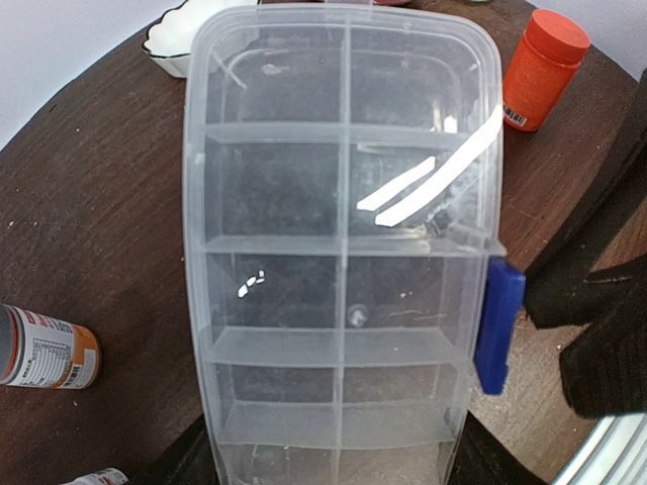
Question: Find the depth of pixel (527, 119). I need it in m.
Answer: around 0.254 metres

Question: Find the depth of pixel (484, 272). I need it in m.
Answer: around 0.067 metres

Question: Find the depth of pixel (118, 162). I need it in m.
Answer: around 0.287 metres

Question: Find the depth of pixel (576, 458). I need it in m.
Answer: around 0.176 metres

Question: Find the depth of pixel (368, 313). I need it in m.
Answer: around 0.071 metres

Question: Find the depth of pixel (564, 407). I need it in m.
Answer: around 0.191 metres

